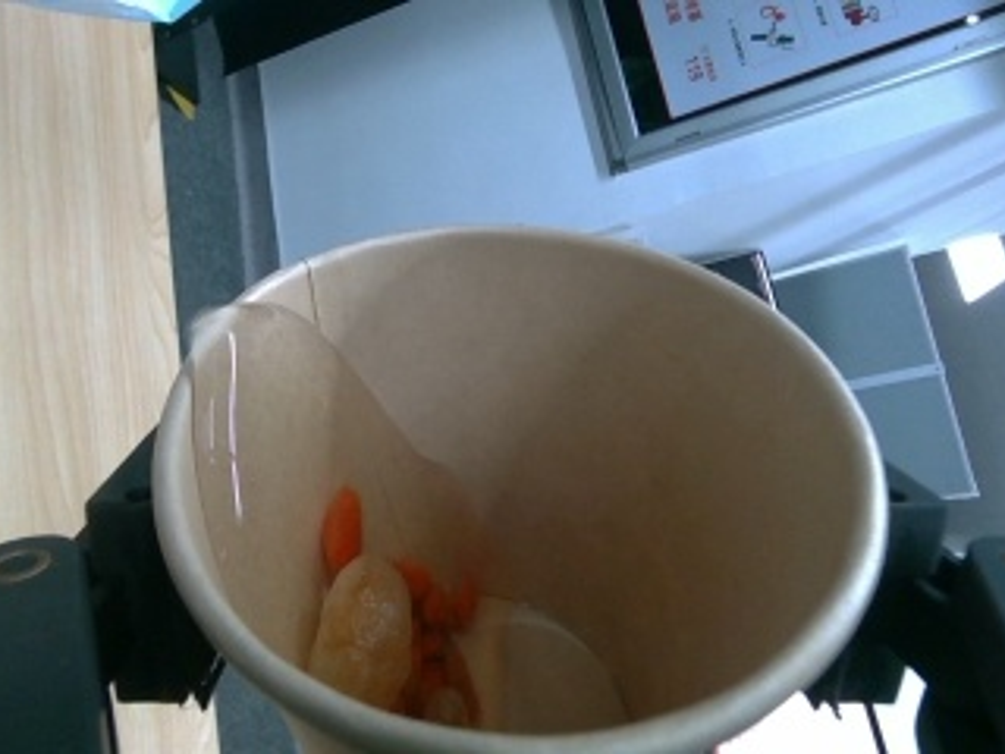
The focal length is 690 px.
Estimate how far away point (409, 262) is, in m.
0.10
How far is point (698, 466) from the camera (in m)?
0.09
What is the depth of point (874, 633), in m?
0.07
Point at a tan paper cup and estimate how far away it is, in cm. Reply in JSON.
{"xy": [639, 419], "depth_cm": 10.5}
